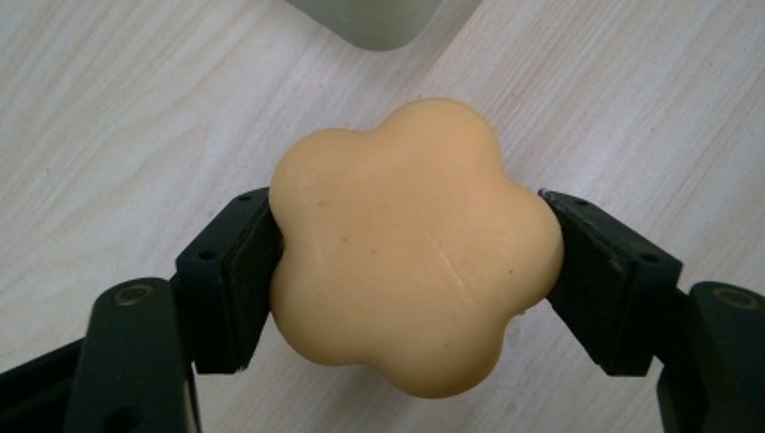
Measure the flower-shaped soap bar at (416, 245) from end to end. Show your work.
Real span ≈ 6.0 cm
Endpoints: (416, 101), (416, 394)
Span in pixels = 394 - 101 = 293 px
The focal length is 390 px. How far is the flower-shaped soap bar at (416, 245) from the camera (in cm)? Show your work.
Depth = focal length * real span / span in pixels = 390 * 6.0 / 293 = 8.0 cm
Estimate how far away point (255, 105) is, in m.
0.15
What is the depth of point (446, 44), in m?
0.15
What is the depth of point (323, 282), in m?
0.08
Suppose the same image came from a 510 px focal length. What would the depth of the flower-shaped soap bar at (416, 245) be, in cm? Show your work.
Depth = focal length * real span / span in pixels = 510 * 6.0 / 293 = 10.4 cm
